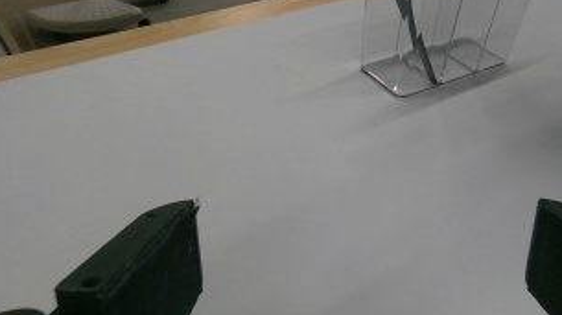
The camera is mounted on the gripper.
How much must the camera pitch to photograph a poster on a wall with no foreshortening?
Approx. 41 degrees
